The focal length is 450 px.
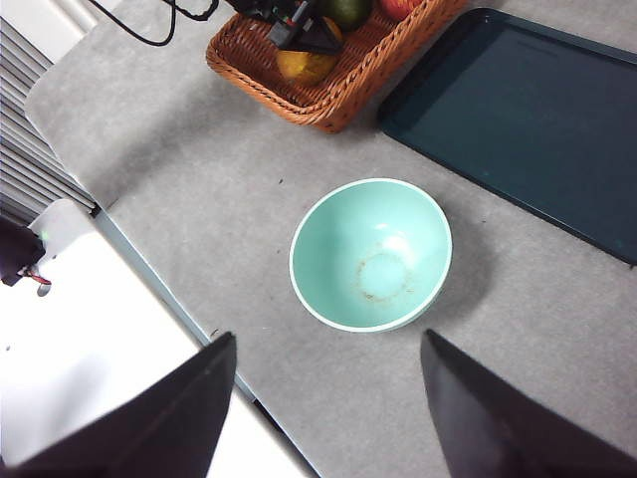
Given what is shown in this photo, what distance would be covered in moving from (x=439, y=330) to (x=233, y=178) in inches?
10.35

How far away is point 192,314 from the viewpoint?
0.417 meters

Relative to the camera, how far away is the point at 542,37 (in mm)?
414

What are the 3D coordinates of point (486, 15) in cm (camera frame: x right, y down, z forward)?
(15.8, -21.9, 44.5)

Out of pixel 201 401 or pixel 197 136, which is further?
pixel 197 136

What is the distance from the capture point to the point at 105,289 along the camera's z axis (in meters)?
0.462

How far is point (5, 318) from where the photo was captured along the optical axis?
494mm

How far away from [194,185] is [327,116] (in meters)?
0.180

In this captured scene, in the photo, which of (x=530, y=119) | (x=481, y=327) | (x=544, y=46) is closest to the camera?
(x=481, y=327)

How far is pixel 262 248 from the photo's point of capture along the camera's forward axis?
1.389 feet

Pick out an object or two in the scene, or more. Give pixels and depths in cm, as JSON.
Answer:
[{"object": "teal-green bowl", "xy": [370, 254], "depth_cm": 38.1}]

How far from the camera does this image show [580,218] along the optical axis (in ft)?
1.092

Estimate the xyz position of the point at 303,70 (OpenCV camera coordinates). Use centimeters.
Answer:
(-2.4, -17.1, 45.9)

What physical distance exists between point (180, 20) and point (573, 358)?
0.628 meters

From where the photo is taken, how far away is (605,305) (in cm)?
30.8

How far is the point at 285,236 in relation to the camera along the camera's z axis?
42.1cm

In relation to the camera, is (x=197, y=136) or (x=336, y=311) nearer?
(x=336, y=311)

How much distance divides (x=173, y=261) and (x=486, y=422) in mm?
412
